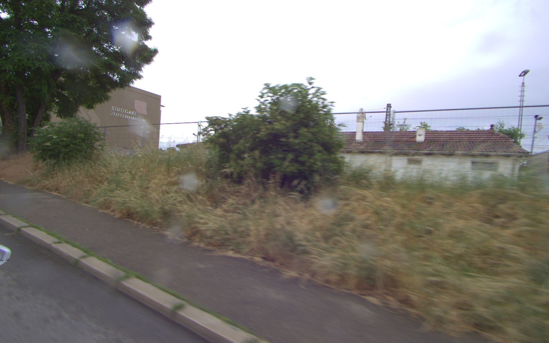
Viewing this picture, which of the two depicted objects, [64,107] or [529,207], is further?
[64,107]

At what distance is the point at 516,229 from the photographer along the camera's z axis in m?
4.02

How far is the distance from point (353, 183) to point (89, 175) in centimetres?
763

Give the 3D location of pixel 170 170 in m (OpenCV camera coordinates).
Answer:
(-3.16, -0.25, 8.45)

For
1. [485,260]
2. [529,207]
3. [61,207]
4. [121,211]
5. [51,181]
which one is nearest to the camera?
[485,260]

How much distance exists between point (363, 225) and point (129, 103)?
4112 cm

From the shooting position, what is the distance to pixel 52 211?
6322 millimetres

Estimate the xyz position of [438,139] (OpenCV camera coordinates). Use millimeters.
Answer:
(12489, -2941, 21691)

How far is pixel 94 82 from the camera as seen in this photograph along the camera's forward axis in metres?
19.8

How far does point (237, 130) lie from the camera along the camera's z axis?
294 inches

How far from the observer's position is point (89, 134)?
33.3ft

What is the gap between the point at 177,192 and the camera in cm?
733

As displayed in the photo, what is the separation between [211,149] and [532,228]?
25.2ft

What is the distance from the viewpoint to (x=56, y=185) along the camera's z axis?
28.8 feet

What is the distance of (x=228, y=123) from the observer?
7.66 meters

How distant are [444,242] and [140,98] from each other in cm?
4315

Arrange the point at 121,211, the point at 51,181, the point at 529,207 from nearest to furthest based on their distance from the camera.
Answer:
the point at 529,207, the point at 121,211, the point at 51,181

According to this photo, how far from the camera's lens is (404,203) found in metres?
5.32

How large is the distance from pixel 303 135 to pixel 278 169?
0.94m

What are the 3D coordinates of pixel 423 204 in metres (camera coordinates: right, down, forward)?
(2.71, 0.45, 5.15)

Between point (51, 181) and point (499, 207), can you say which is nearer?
point (499, 207)

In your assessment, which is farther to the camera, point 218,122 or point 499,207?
point 218,122

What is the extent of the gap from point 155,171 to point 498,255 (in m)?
8.32
